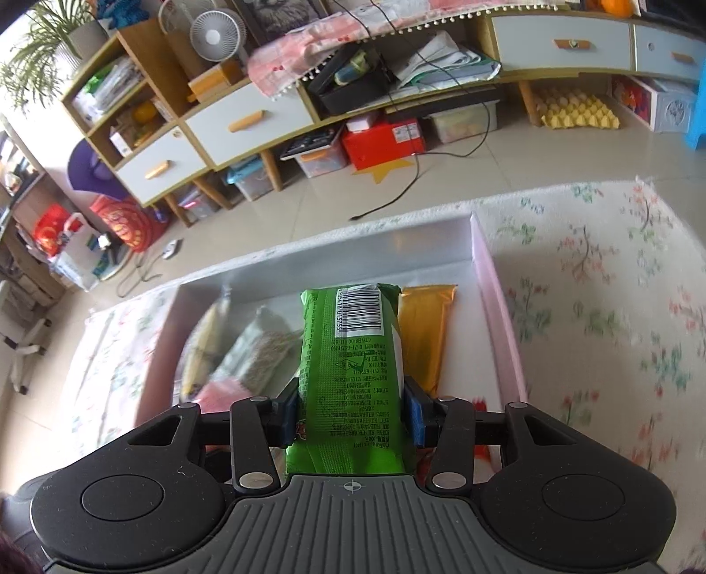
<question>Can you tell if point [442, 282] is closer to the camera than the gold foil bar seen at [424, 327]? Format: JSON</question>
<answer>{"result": false}</answer>
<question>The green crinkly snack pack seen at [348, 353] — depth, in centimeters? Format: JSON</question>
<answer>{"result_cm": 12.1}</answer>
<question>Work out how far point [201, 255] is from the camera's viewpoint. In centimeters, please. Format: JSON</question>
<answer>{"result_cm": 102.7}</answer>
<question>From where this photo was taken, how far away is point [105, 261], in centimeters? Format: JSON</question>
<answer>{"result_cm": 136.0}</answer>
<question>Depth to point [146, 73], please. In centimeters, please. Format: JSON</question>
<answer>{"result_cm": 63.8}</answer>
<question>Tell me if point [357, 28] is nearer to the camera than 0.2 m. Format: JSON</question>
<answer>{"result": false}</answer>
